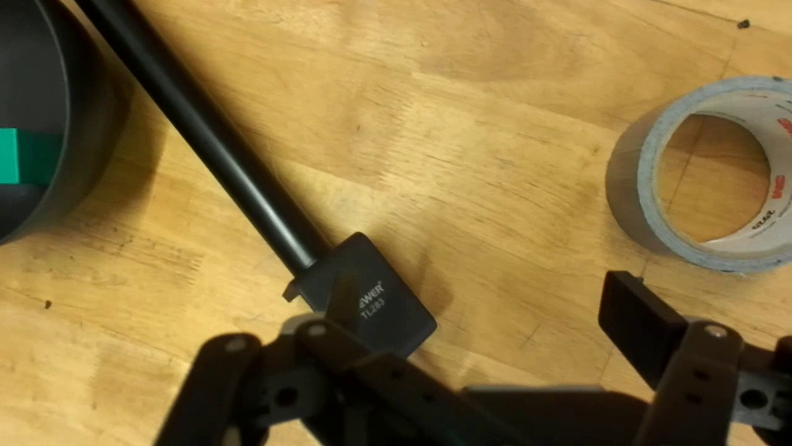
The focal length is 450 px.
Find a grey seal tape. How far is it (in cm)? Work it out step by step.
Location: (749, 100)
Opposite edges: (698, 88), (698, 265)
Size in the image = 265 − 88 = 177 px
Physical size ≈ 8.3 cm
Depth = focal length × physical size ÷ size in the image = 450 × 8.3 ÷ 177 = 21.1 cm
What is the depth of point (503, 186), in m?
0.275
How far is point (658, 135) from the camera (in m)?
0.216
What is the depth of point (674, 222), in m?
0.263
